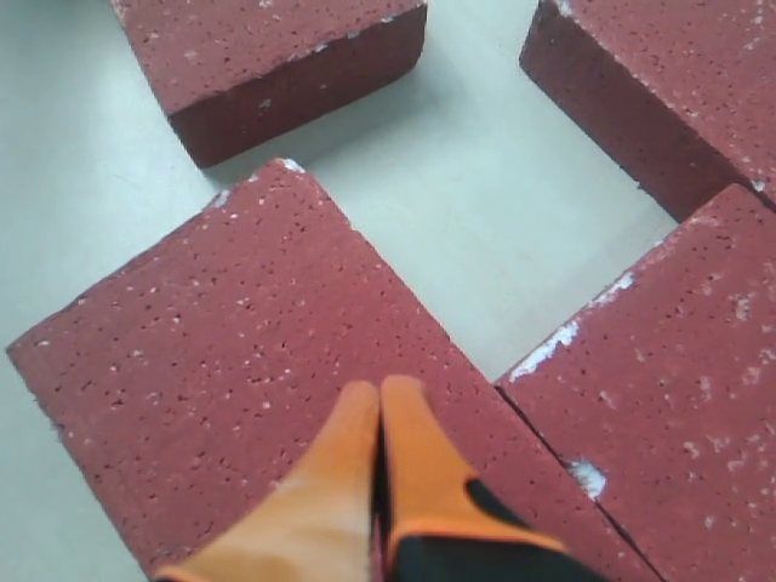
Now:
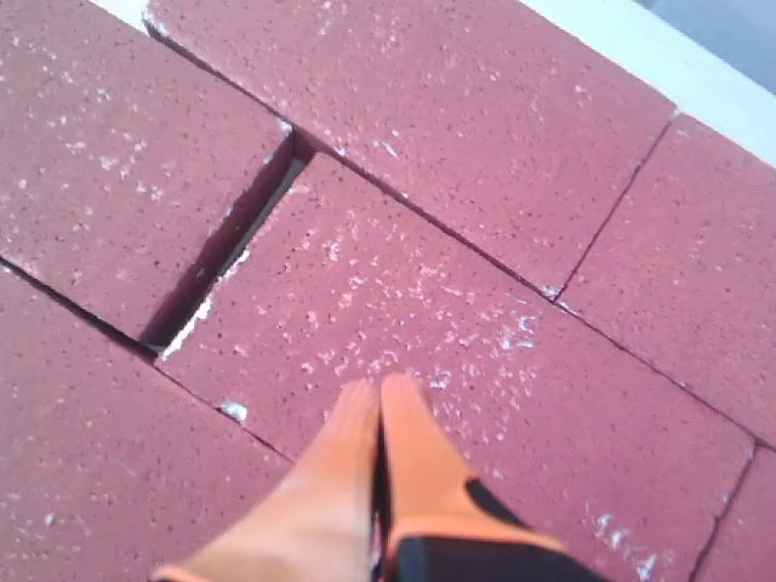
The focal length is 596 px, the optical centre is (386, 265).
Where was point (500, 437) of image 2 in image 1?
out of view
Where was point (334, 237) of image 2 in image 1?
[744, 290]
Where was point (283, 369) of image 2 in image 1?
[659, 440]
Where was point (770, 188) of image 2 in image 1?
out of view
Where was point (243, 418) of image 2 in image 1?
[598, 489]
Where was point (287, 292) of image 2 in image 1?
[676, 343]
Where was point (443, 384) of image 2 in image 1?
out of view
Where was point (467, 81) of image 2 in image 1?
out of view
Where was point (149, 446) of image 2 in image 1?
hidden
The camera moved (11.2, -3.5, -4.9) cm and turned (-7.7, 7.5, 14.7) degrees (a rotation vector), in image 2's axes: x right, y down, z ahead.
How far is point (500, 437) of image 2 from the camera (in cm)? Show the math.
Match in image 1: out of view, so can't triangulate
Estimated depth ≈ 25.5 cm
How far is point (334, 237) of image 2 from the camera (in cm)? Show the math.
Match in image 1: (744, 290)
Lens distortion: small
Without the rotation = (744, 290) rotated by (7.7, -7.5, -14.7) degrees = (635, 134)
Disparity in x = 635 - 334 = 301 px
Pixels from centre = 635 - 386 = 249 px
Depth = (focal length · move right - pixels from centre · move ahead) / disparity = (596 · 11.2 - 249 · (-4.9)) / 301 = (6675.2 - (-1220.1)) / 301 = 7895.3 / 301 = 26.2 cm
